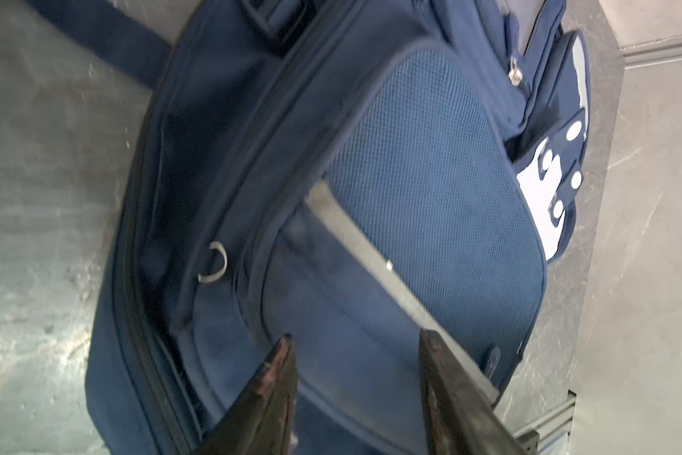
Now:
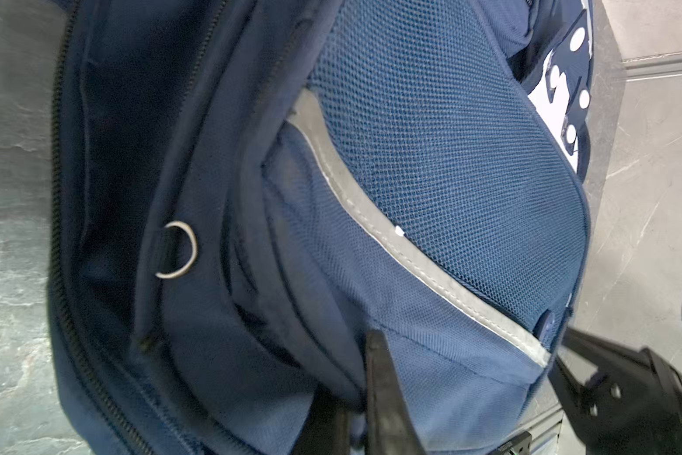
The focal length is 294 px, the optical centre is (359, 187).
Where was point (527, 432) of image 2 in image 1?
[534, 431]
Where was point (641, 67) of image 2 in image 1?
[639, 53]
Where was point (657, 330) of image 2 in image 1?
[666, 322]
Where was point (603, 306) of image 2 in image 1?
[610, 299]
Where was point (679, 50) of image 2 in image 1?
[677, 35]
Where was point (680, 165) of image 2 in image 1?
out of view
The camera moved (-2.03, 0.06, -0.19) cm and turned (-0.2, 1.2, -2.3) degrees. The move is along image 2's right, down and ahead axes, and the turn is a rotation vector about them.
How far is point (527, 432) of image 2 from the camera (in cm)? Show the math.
Match in image 1: (534, 431)
Lens distortion: small, but non-square pixels can throw off triangulation
Depth ~ 49.4 cm
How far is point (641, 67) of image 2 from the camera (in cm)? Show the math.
Match in image 1: (639, 53)
Lens distortion: small, but non-square pixels can throw off triangulation
Depth ~ 66.1 cm
